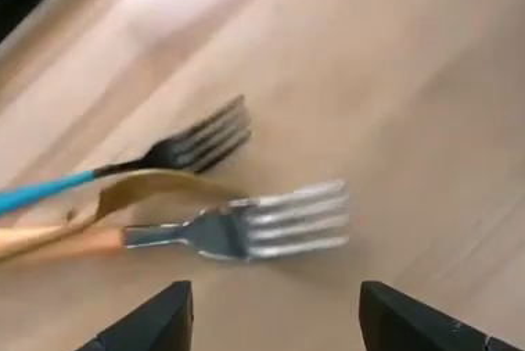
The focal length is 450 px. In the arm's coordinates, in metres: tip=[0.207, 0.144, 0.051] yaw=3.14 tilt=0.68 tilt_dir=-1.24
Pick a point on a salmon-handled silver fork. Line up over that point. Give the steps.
Salmon-handled silver fork: at (209, 228)
Spot straight below the gripper: (314, 322)
Offset right in the picture ≈ -0.041 m
Offset up in the picture ≈ 0.040 m
Picture right, in the arm's axes = (cos(yaw), sin(yaw)) = (cos(3.14), sin(3.14)) = (-1.000, 0.002)
Picture up, in the arm's axes = (-sin(yaw), cos(yaw)) = (-0.002, -1.000)
Move = offset right * picture right + offset up * picture up = -0.041 * (-1.000, 0.002) + 0.040 * (-0.002, -1.000) = (0.041, -0.040) m
New position = tip + move = (0.207, 0.144) + (0.041, -0.040) = (0.248, 0.104) m
Length of the move = sqrt(0.041^2 + (-0.040)^2) = 0.057 m
Lined up before the move (within 0.02 m)? 0.057 >= 0.02, so no
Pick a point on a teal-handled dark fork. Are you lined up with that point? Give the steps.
Teal-handled dark fork: at (79, 183)
Spot straight below the gripper: (314, 322)
Offset right in the picture ≈ -0.104 m
Offset up in the picture ≈ 0.066 m
Picture right, in the arm's axes = (cos(yaw), sin(yaw)) = (cos(3.14), sin(3.14)) = (-1.000, 0.002)
Picture up, in the arm's axes = (-sin(yaw), cos(yaw)) = (-0.002, -1.000)
Move = offset right * picture right + offset up * picture up = -0.104 * (-1.000, 0.002) + 0.066 * (-0.002, -1.000) = (0.104, -0.066) m
New position = tip + move = (0.207, 0.144) + (0.104, -0.066) = (0.311, 0.078) m
Length of the move = sqrt(0.104^2 + (-0.066)^2) = 0.123 m
Lined up (within 0.02 m)? 0.123 >= 0.02, so no
